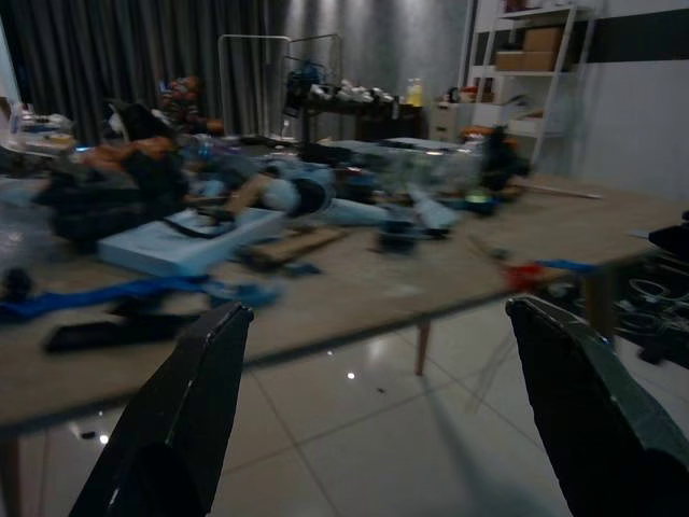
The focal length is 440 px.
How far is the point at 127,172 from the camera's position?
504 mm

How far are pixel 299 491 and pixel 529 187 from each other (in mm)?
769

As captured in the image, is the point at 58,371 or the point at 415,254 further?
the point at 415,254

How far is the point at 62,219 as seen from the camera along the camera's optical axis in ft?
1.46

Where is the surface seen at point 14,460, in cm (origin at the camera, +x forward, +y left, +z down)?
(82.9, 63.7, 38.5)

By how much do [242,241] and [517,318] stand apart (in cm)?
39.9

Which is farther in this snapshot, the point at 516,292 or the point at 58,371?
the point at 516,292

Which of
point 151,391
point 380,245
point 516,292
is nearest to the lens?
point 151,391

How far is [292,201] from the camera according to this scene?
1.880 feet

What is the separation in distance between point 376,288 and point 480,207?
313 millimetres

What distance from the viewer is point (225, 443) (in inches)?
3.37

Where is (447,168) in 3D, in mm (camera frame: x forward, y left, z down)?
(659, -152, -137)

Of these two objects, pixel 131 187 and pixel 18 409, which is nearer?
pixel 18 409

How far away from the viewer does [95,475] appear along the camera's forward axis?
6.1 cm

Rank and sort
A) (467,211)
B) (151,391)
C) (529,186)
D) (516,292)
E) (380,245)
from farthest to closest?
(529,186) → (467,211) → (380,245) → (516,292) → (151,391)

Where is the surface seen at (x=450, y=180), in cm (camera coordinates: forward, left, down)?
(66.9, -15.9, -12.1)

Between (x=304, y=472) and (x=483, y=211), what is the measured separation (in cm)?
70.3

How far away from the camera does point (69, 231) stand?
44.6 cm

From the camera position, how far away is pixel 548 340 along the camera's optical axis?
0.292 feet

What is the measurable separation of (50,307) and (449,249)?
1.245 ft

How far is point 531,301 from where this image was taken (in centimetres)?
10.1

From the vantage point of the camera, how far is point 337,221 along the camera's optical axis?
56.5 cm

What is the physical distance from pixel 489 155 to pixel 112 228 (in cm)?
54.5
